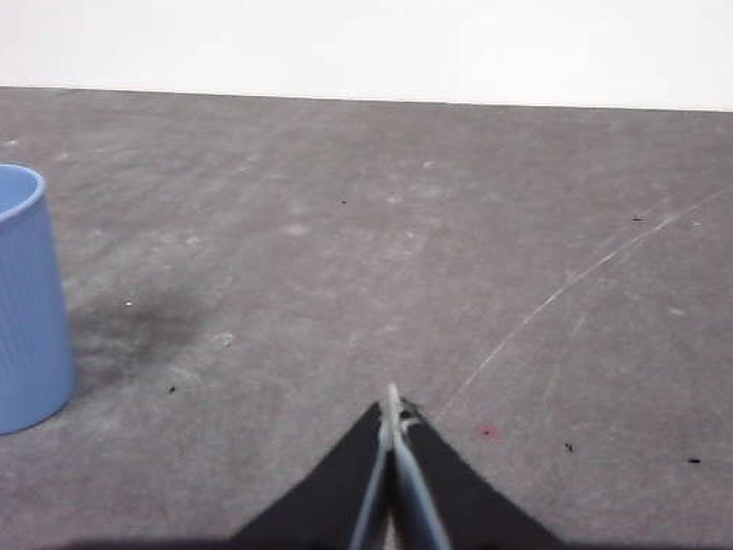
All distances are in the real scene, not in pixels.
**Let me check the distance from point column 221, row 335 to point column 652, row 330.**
Roughly 242 mm

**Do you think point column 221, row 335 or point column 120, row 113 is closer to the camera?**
Point column 221, row 335

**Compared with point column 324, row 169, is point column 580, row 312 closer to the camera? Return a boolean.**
True

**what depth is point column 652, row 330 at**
Roughly 354 mm

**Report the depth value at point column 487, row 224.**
Roughly 476 mm

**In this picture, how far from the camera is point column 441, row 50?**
Roughly 720 mm

